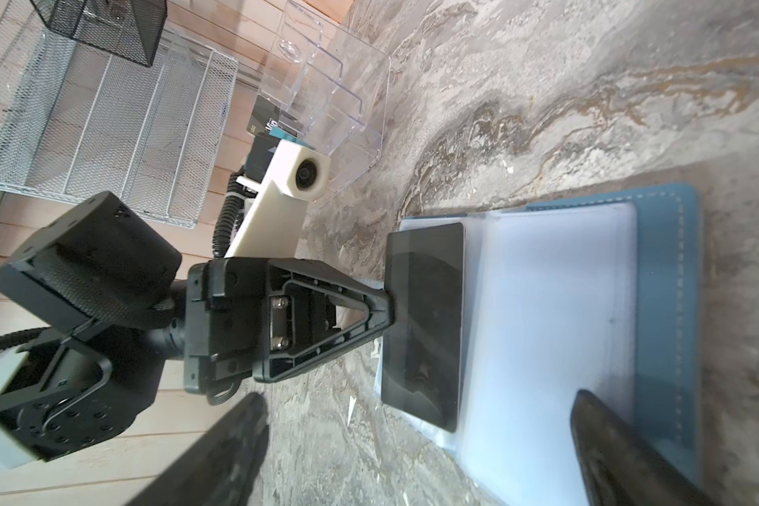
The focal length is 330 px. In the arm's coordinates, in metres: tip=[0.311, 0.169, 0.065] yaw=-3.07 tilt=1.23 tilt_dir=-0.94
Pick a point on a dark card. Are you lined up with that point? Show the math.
Dark card: pixel (423, 326)
Where the gripper would land if lowered straight down: (510, 404)
Error right in the picture ≈ -0.049 m
Error up in the picture ≈ 0.033 m
Picture right, in the arm's axes = (cos(yaw), sin(yaw)) = (cos(-3.07), sin(-3.07)) = (-0.997, -0.072)
Picture up, in the arm's axes = (-sin(yaw), cos(yaw)) = (0.072, -0.997)
Move = error right × picture right + error up × picture up = -0.049 × (-0.997, -0.072) + 0.033 × (0.072, -0.997) = (0.051, -0.029) m
Target = tip + move = (0.311, 0.169) + (0.051, -0.029) = (0.362, 0.140) m
Distance to move = √(0.051² + (-0.029)²) = 0.059 m
Lined up (within 0.02 m)? 0.059 ≥ 0.02, so no
